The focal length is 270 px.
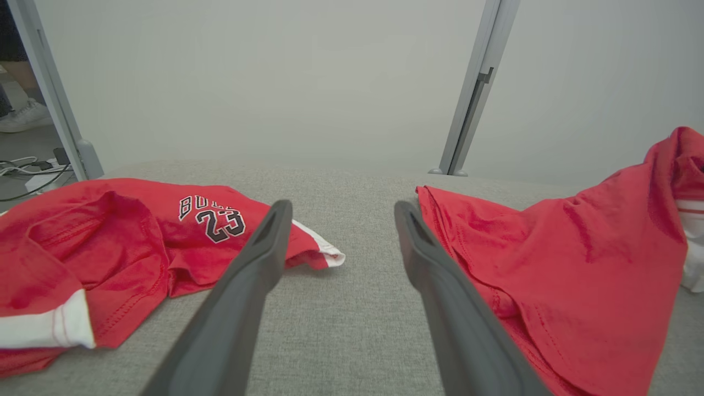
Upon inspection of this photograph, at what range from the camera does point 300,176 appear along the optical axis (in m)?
0.376

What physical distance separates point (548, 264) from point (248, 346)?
0.271 meters

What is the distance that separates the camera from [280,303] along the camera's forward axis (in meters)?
0.199

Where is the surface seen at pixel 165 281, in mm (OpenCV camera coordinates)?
(-137, 68, 197)

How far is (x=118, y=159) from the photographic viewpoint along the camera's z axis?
73.8cm

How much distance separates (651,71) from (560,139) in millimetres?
237

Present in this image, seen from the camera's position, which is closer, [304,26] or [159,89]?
[304,26]

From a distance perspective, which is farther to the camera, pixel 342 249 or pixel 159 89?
pixel 159 89

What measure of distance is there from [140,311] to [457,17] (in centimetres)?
68.5

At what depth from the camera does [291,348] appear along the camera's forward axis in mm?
174

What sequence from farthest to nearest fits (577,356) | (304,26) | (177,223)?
(304,26) → (177,223) → (577,356)

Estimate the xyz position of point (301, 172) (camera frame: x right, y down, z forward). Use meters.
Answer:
(-0.071, -0.024, 0.386)

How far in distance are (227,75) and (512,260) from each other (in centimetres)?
65.9

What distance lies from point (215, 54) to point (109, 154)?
1.444ft

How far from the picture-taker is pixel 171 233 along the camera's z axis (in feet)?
0.723

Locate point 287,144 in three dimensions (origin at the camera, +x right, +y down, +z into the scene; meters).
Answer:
(-0.166, -0.119, 0.706)

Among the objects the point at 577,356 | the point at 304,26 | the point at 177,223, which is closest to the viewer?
the point at 577,356

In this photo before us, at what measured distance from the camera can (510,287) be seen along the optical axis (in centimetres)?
21.1

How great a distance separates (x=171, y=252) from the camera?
0.709ft

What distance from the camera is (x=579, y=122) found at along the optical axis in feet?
2.163

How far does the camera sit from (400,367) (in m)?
0.169

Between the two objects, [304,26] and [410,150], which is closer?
[304,26]

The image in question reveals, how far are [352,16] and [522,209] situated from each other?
1.614 feet
